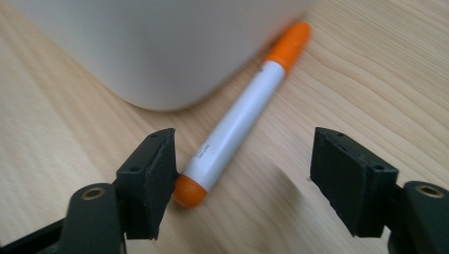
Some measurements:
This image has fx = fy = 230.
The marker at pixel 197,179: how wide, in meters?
Approx. 0.013 meters
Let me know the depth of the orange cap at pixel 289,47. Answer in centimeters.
Approx. 13.6 centimeters
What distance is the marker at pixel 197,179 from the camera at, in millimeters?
Approx. 95 millimeters
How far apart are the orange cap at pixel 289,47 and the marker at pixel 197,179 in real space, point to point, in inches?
Approx. 3.7 inches
